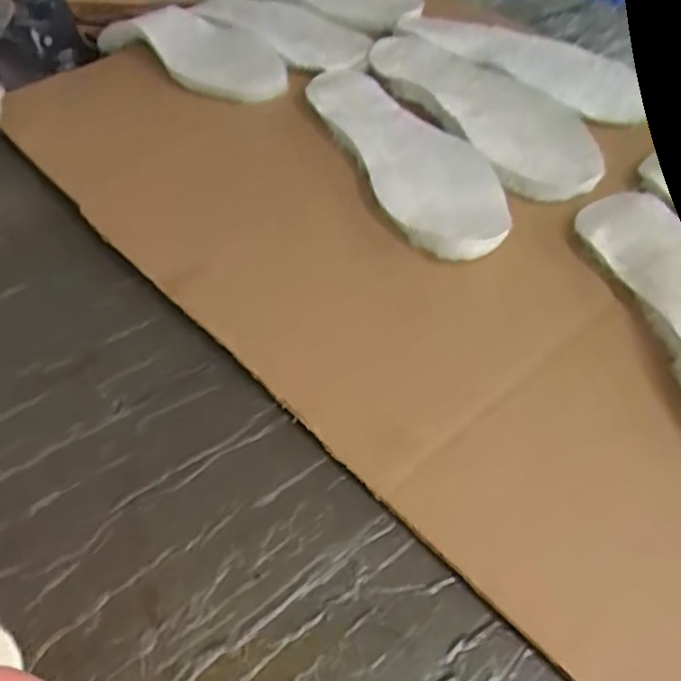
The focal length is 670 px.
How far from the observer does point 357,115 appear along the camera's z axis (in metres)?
0.604

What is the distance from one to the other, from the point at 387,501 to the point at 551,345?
15.4 cm

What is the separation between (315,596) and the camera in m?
0.347

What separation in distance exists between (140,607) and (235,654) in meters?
0.054

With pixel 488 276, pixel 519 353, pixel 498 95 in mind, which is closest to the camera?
pixel 519 353

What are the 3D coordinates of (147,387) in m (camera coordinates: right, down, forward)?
(-0.127, 0.031, 0.439)

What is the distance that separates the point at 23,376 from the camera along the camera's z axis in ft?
1.464

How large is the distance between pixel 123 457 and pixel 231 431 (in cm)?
6.5

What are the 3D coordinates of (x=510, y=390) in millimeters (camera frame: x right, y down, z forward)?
(107, 32, 423)

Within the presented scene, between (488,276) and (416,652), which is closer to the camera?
(416,652)

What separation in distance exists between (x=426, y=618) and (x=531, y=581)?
0.197ft

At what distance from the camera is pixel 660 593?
13.59 inches

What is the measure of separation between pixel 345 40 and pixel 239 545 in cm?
52.5

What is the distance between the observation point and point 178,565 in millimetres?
355

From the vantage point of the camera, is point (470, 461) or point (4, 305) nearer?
point (470, 461)

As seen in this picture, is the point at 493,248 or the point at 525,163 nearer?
the point at 493,248

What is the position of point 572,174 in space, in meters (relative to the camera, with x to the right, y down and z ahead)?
(0.187, -0.134, 0.539)

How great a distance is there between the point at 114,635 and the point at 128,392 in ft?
0.513

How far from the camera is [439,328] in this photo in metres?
0.453

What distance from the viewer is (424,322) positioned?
17.83 inches

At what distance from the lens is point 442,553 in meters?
0.362

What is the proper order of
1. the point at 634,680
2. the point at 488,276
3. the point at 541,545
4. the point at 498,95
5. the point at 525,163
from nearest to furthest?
the point at 634,680, the point at 541,545, the point at 488,276, the point at 525,163, the point at 498,95

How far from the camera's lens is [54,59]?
760 millimetres
